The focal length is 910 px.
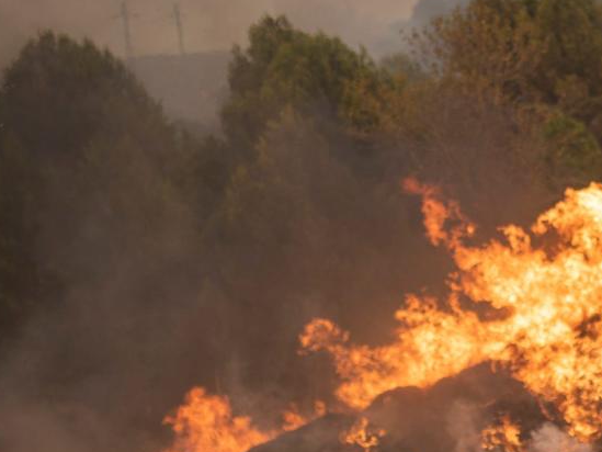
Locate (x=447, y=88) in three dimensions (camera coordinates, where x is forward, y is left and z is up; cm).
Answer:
(2749, -442, 414)

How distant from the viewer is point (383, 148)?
28.3 m

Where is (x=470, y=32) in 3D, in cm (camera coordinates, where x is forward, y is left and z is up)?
(2822, -524, 597)

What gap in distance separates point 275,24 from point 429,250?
10687 mm

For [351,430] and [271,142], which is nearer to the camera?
[351,430]

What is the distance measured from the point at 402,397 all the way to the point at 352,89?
1828 cm

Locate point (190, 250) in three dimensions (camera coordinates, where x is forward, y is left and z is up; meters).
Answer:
(25.10, 3.07, -0.69)

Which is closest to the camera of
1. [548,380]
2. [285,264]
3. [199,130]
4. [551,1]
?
[548,380]

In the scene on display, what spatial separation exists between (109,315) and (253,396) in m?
4.65

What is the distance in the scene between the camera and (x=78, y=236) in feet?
82.9

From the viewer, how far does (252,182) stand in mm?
25262

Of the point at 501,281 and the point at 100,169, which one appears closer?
the point at 501,281

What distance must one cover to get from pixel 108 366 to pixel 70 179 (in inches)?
247

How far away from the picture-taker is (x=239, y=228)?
24900mm

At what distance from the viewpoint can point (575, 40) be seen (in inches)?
1197

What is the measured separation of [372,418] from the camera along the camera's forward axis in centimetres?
1150

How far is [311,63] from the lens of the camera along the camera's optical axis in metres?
29.6

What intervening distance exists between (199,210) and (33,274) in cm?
504

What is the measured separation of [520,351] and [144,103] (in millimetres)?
19128

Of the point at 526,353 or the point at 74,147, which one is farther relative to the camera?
the point at 74,147

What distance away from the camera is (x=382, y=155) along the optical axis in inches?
1104

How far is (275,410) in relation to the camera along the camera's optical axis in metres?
21.9

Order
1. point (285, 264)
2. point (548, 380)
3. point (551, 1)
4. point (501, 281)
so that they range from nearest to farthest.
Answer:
point (548, 380) → point (501, 281) → point (285, 264) → point (551, 1)
